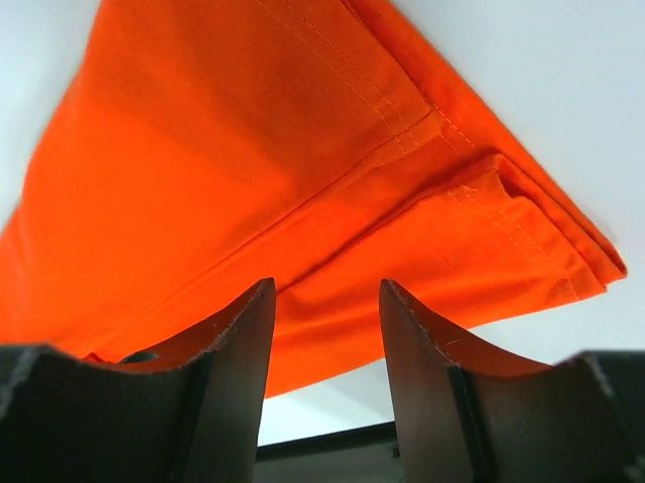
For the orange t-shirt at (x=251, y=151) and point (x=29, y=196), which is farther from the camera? Depth comparison of the orange t-shirt at (x=251, y=151) and point (x=29, y=196): the farther is point (x=29, y=196).
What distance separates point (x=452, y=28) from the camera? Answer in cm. Point (x=452, y=28) sits 13.1 cm from the camera.
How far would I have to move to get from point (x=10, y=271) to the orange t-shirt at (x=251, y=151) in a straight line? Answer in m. As the crow flies, point (x=10, y=271) to the orange t-shirt at (x=251, y=151) is 0.226 m.
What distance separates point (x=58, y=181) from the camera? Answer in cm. Point (x=58, y=181) is at a depth of 20.9 cm.
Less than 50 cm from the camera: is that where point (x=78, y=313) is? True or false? True.
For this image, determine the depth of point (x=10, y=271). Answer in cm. Relative to the camera, point (x=10, y=271) sits at a depth of 27.8 cm.
